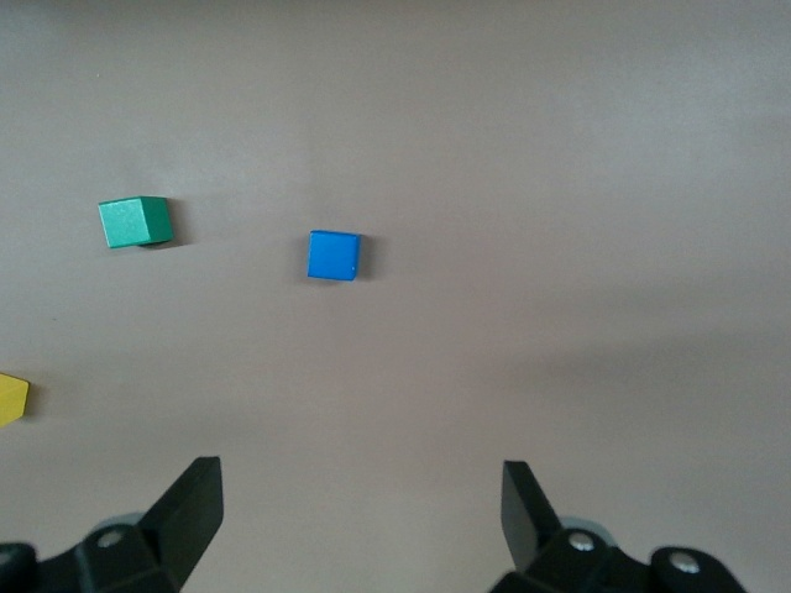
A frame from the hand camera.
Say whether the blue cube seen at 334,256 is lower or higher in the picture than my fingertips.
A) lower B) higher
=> B) higher
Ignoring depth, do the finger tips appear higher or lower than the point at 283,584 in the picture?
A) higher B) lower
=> A) higher
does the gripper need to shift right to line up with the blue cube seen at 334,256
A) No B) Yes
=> A) No
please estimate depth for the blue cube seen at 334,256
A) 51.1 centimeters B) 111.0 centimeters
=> A) 51.1 centimeters
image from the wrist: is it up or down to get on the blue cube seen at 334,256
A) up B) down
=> A) up
